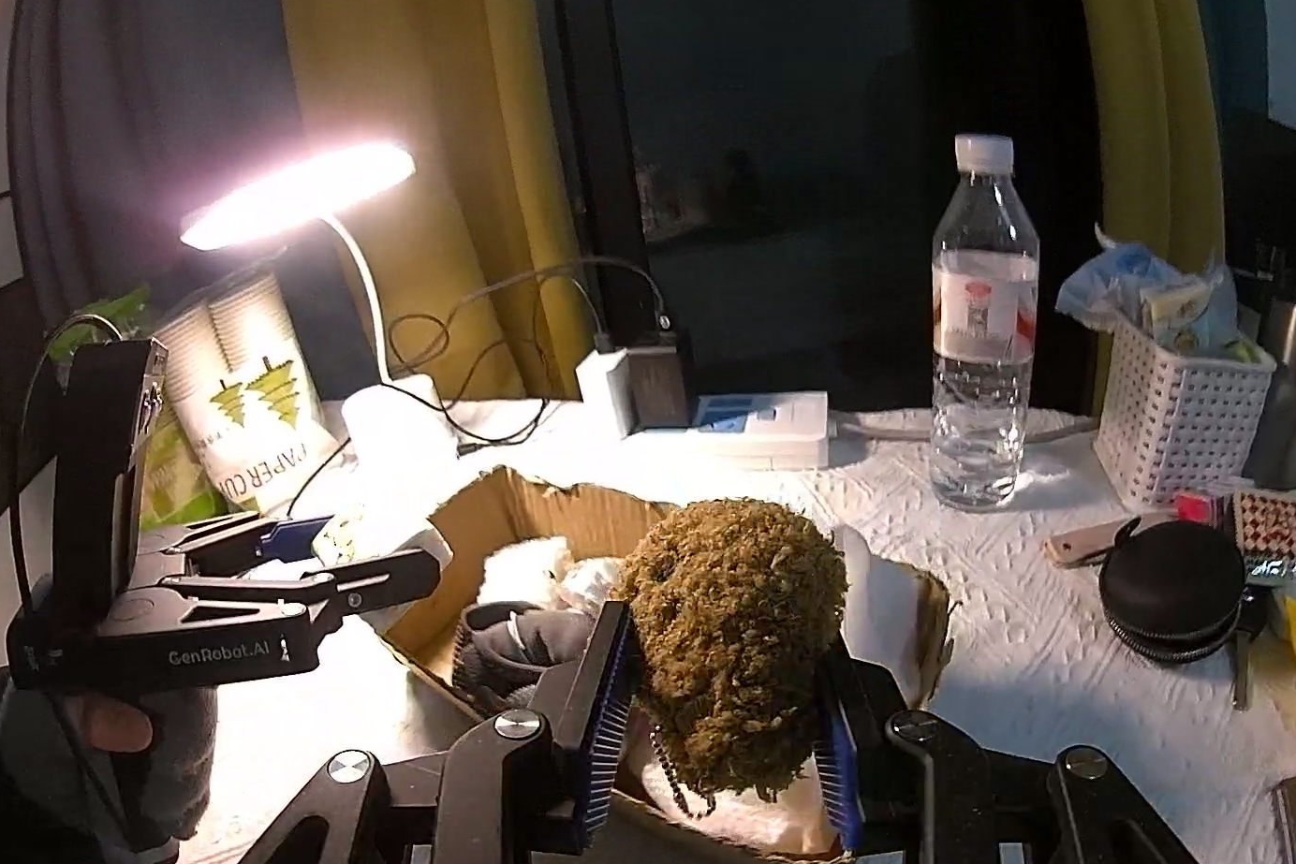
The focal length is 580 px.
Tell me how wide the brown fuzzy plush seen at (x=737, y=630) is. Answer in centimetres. Approx. 3.9 cm
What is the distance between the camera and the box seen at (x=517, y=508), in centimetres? Approx. 33.6 cm
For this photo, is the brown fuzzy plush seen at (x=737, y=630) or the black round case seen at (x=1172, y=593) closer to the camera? The brown fuzzy plush
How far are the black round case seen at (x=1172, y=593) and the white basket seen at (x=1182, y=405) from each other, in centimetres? Approx. 12.6 cm
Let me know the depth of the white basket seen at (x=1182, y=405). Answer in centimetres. Approx. 25.9 cm
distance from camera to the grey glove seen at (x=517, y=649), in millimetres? Approx. 232 mm
